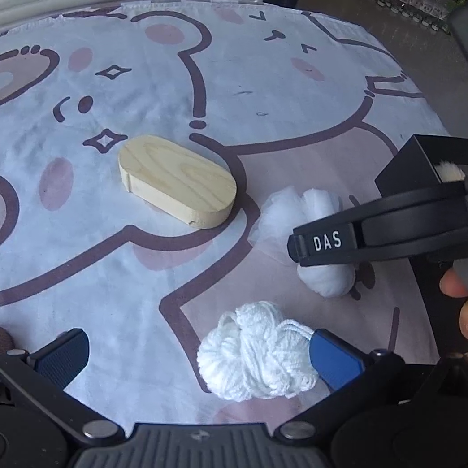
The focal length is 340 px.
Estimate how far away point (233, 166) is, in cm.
26.0
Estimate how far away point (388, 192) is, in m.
0.260
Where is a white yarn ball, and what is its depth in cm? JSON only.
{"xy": [255, 353], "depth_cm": 17.1}
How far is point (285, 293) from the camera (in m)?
0.225
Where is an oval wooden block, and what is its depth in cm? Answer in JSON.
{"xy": [178, 183], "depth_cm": 22.3}
